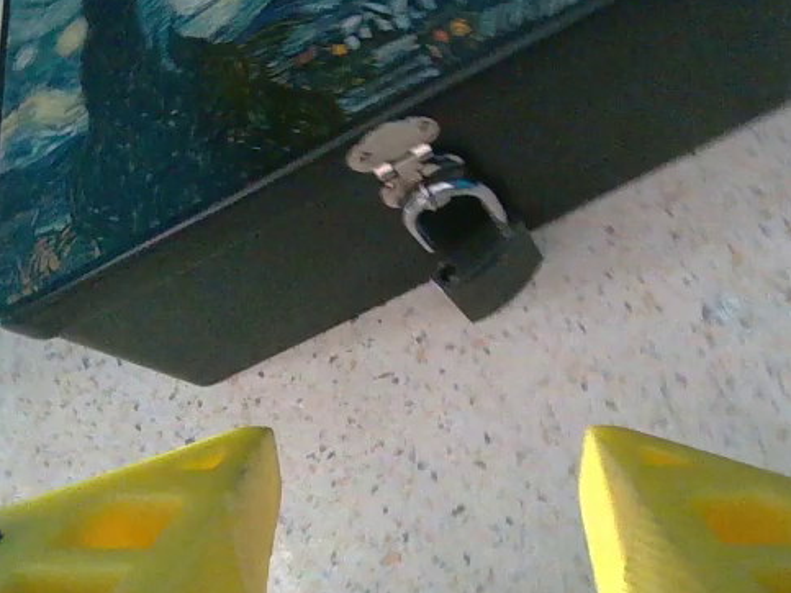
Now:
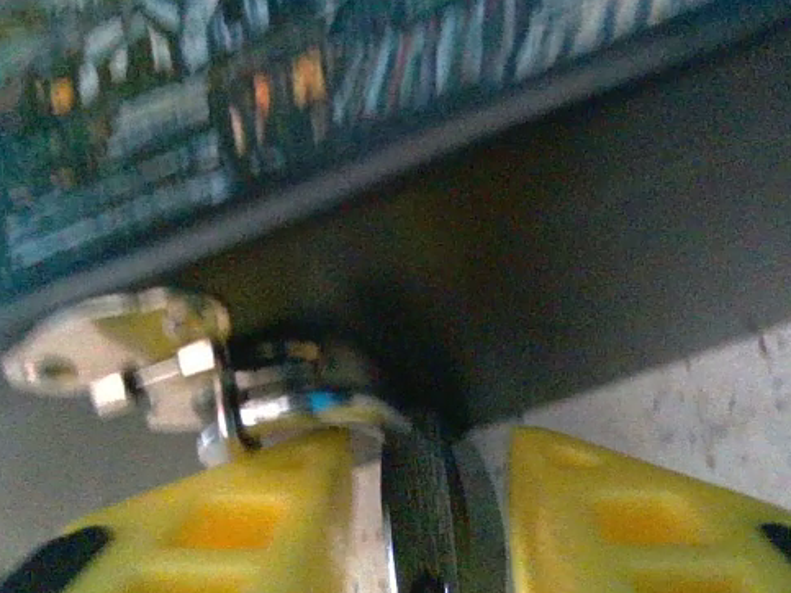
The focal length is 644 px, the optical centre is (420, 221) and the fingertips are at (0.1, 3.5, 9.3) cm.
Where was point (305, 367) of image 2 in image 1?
[456, 167]
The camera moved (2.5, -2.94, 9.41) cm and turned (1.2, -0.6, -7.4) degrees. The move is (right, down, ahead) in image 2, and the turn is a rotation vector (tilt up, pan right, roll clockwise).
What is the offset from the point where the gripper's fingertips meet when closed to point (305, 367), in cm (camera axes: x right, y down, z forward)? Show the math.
Same point in image 1: (456, 167)
Lens distortion: small
With the camera's turn undone = (456, 167) rotated by (-1.2, 0.6, 7.4) degrees = (468, 186)
Shift in y = 186 - 367 = -181 px
Pixels from centre = 186 - 221 = -35 px
Depth = (focal length * move down - pixels from centre * move ahead) / shift = (644 * (-2.94) - (-35) * 9.41) / (-181) = (-1893.36 - (-329.35)) / (-181) = -1564.01 / (-181) = 8.6 cm
Right of the camera = (x - centre x) * depth / focal length = (305 - 420) * 8.6 / 644 = -1.5 cm
Down from the camera = (y - centre y) * depth / focal length = (367 - 221) * 8.6 / 644 = 1.9 cm
Offset = (right, down, depth) - fingertips = (-1.5, 1.9, 8.6) - (0.1, 3.5, 9.3) = (-1.6, -1.6, -0.7) cm
Between the fingers? maybe
